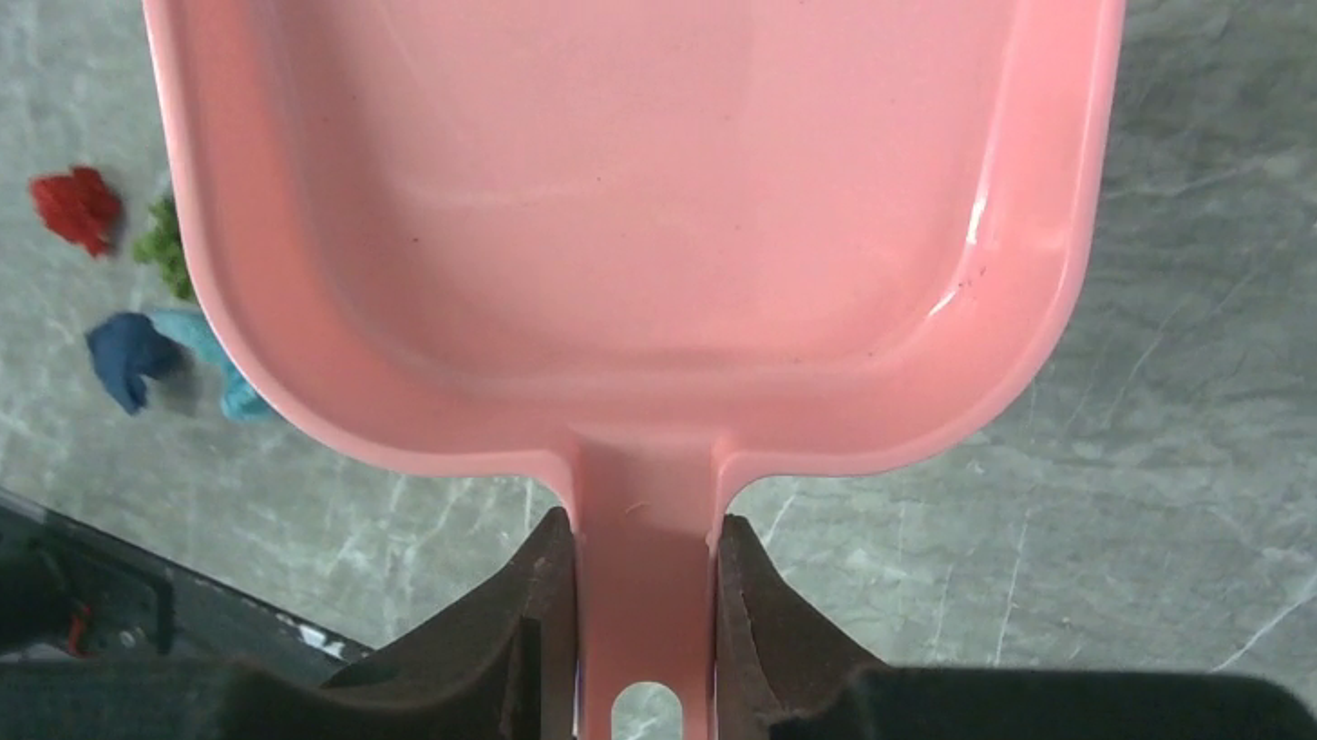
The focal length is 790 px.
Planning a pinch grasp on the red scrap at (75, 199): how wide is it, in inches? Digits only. 1.4
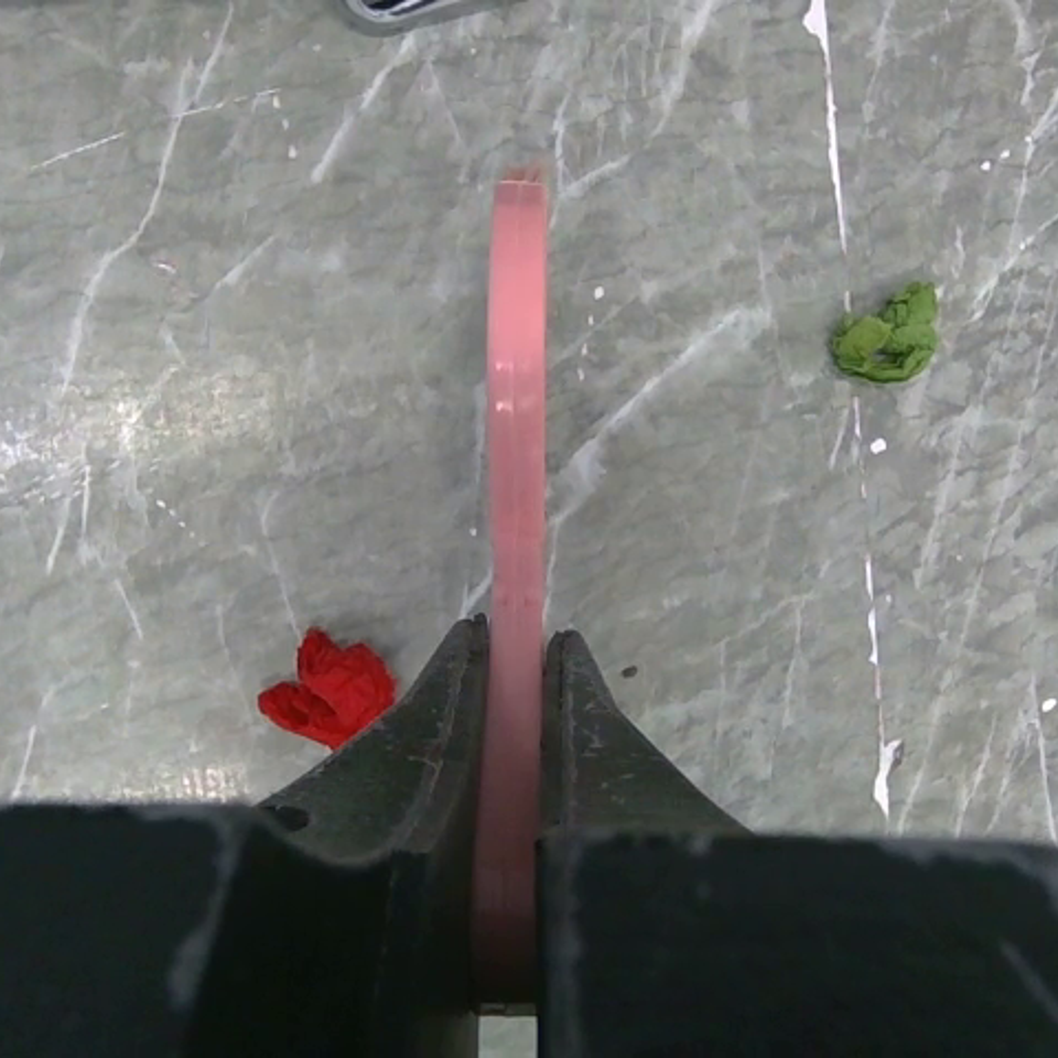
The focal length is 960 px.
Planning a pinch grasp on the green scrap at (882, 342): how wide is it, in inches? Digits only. 1.6
